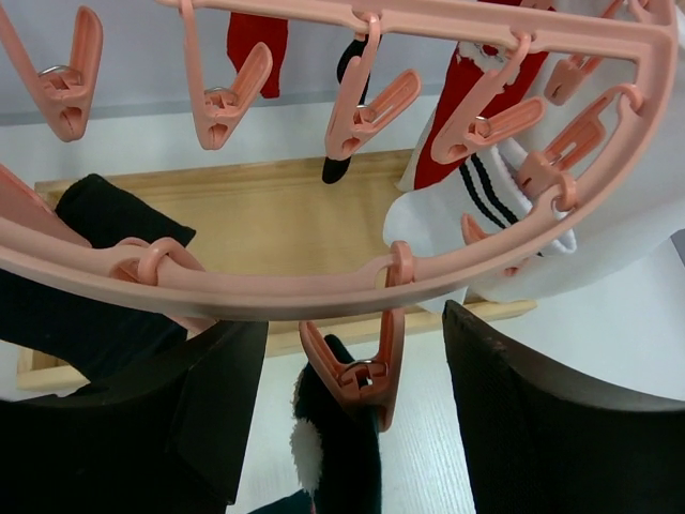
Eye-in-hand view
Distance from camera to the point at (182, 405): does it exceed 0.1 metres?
No.
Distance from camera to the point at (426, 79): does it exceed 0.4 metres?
Yes.
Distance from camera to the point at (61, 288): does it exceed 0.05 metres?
Yes.
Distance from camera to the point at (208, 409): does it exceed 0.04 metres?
Yes.
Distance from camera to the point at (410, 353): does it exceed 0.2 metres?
Yes.
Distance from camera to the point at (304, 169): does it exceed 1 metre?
No.
